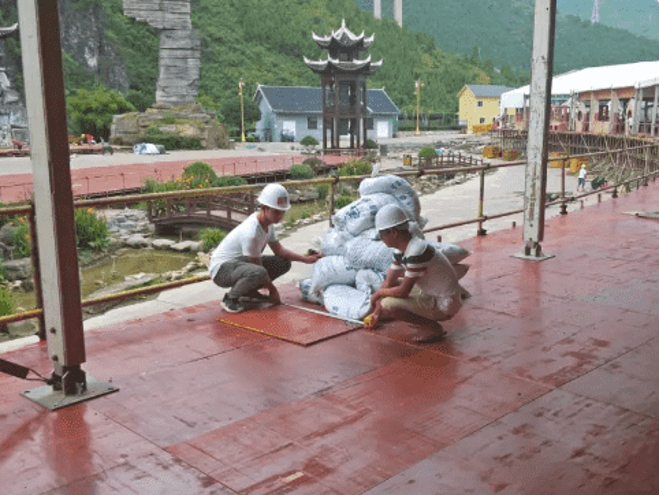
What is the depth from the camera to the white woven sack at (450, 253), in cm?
523.4
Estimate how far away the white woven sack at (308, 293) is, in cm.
513.7
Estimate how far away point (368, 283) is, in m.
4.902
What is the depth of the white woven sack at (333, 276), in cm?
497.7
